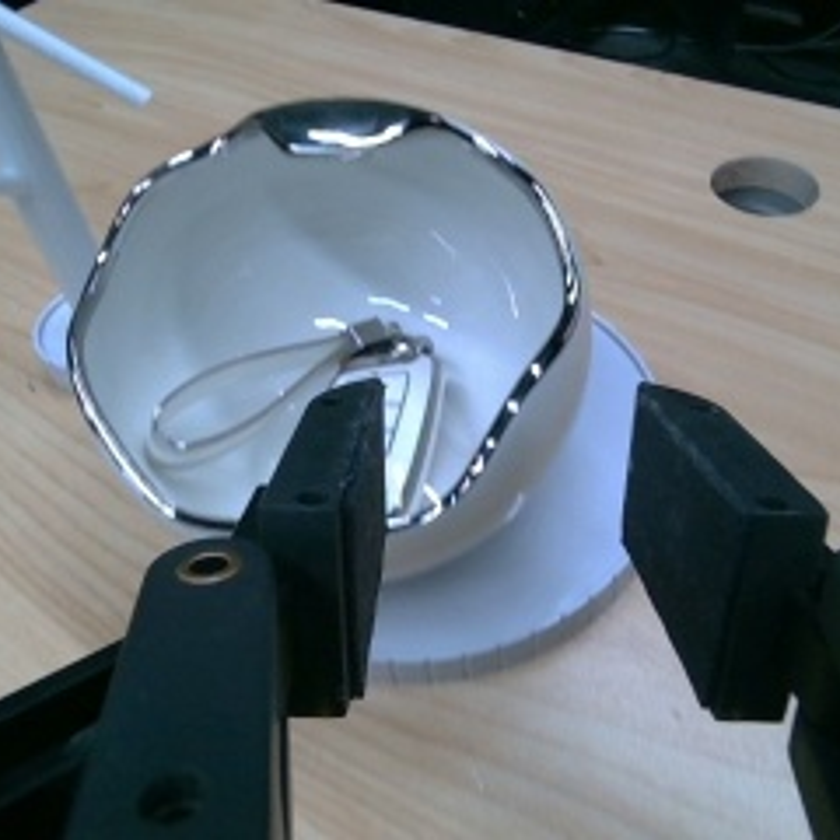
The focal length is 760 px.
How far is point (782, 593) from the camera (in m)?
0.075
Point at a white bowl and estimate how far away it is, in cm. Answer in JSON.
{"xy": [348, 215], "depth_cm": 23.7}
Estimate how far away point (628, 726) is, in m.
0.208
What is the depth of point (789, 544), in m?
0.073
